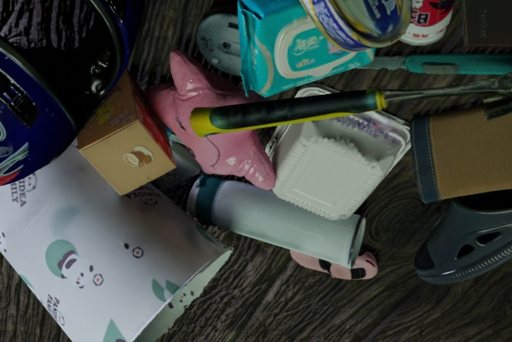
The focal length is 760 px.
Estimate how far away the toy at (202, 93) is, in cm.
86.1
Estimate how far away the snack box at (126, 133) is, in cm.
88.2
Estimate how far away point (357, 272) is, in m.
1.018
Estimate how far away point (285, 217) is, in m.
0.927
